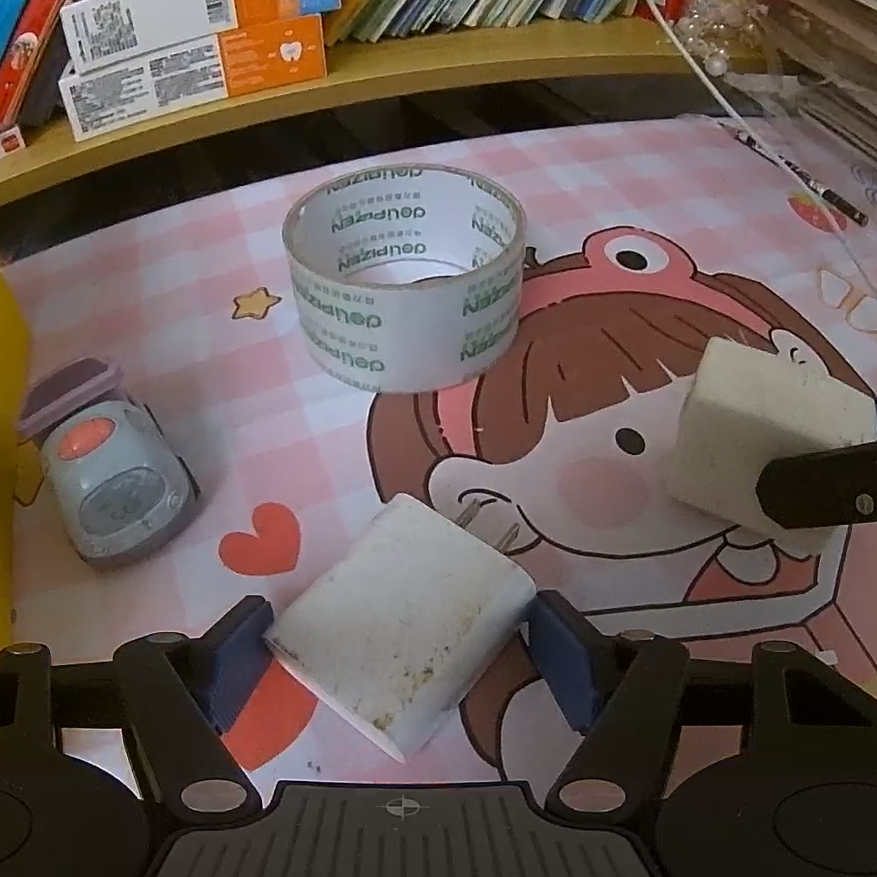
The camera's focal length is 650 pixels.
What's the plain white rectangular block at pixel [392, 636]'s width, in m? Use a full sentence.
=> Measured across, the plain white rectangular block at pixel [392, 636] comes to 0.040 m.
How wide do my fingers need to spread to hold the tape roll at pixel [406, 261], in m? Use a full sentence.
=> From the image, the width of the tape roll at pixel [406, 261] is estimated at 0.073 m.
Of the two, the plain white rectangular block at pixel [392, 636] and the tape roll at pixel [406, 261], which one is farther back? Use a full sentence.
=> As for the plain white rectangular block at pixel [392, 636] and the tape roll at pixel [406, 261], the farther away is the tape roll.
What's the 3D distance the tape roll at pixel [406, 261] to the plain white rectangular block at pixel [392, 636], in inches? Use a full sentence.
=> Taking depth into account, the tape roll at pixel [406, 261] and the plain white rectangular block at pixel [392, 636] are 6.9 in apart.
